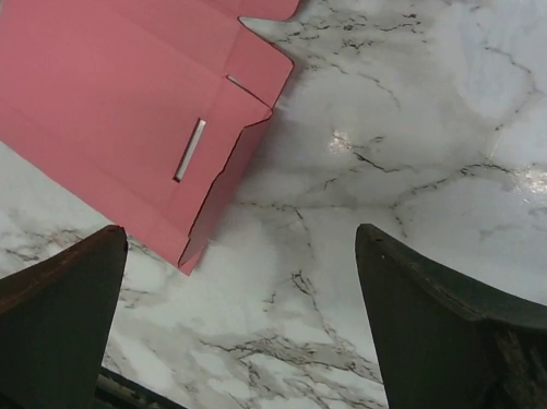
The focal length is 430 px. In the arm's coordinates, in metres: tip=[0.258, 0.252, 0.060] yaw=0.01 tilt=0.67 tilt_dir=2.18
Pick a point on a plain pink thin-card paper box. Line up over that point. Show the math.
Plain pink thin-card paper box: at (84, 35)
Where the gripper would land: (284, 192)
Offset right in the picture ≈ -0.098 m
Offset up in the picture ≈ 0.067 m
Picture right, in the arm's axes = (cos(yaw), sin(yaw)) = (cos(0.01), sin(0.01)) = (1.000, 0.010)
Picture up, in the arm's axes = (-sin(yaw), cos(yaw)) = (-0.010, 1.000)
Move = offset right * picture right + offset up * picture up = -0.098 * (1.000, 0.010) + 0.067 * (-0.010, 1.000) = (-0.099, 0.066) m
Goal = tip + move = (0.258, 0.252) + (-0.099, 0.066) = (0.159, 0.318) m
Distance to move = sqrt((-0.099)^2 + 0.066^2) = 0.119 m
Lined up before the move (within 0.02 m)? 0.119 >= 0.02, so no
